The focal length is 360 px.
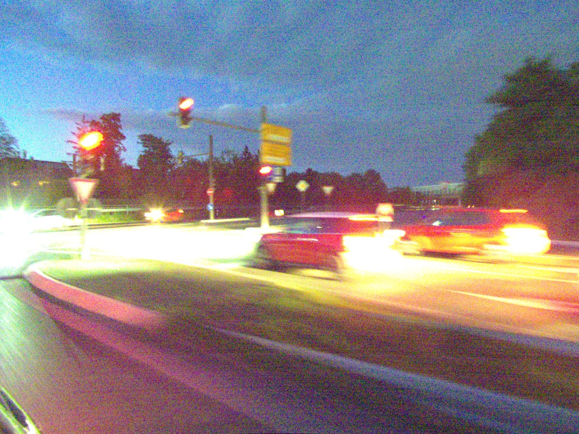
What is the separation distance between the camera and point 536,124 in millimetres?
23396

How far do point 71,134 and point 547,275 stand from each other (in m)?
72.3

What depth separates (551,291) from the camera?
660 cm

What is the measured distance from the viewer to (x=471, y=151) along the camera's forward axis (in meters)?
45.0

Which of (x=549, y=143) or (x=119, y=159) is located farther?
(x=119, y=159)

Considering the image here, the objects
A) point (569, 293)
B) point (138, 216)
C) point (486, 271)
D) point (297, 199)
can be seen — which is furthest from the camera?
point (297, 199)

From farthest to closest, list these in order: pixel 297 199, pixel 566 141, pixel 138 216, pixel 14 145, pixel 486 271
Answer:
pixel 297 199 > pixel 14 145 > pixel 138 216 > pixel 566 141 > pixel 486 271

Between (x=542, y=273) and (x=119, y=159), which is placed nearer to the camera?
(x=542, y=273)

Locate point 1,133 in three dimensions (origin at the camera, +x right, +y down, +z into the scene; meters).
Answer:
(-42.44, -11.87, 52.63)

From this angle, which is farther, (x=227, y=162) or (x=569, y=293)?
(x=227, y=162)

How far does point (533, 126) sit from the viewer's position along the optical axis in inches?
928

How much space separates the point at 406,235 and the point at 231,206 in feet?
175

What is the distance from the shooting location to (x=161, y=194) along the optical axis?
52.0m

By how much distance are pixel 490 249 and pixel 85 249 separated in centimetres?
1371

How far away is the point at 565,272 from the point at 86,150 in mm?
70672

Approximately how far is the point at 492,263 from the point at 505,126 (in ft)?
56.1

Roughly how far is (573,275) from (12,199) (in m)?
45.5

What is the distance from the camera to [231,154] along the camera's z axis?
6143cm

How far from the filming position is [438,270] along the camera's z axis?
28.6 ft

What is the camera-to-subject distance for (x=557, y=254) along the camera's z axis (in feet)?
36.9

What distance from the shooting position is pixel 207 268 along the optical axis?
965cm

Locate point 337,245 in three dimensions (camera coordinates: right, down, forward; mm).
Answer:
(1020, 584, 7700)

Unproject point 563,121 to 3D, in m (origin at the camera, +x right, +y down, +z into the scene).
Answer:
(15.55, -5.25, 20.60)
